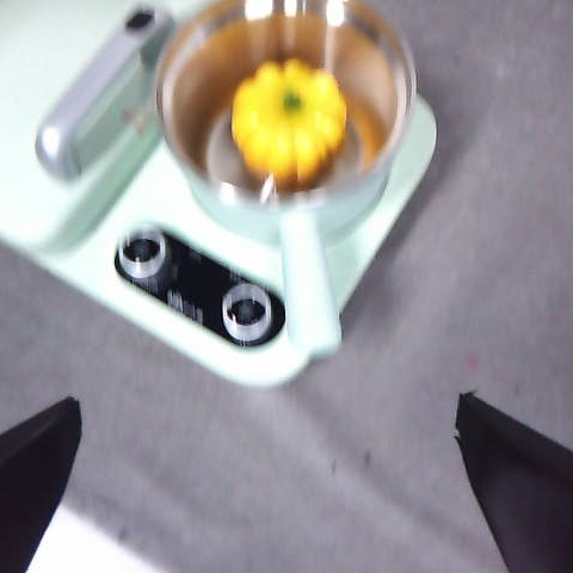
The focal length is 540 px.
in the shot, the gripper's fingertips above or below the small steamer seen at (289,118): Below.
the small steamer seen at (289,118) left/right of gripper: Right.
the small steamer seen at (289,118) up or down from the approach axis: Up.
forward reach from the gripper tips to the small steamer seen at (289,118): 0.26 meters.
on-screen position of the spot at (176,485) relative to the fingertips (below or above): Below.
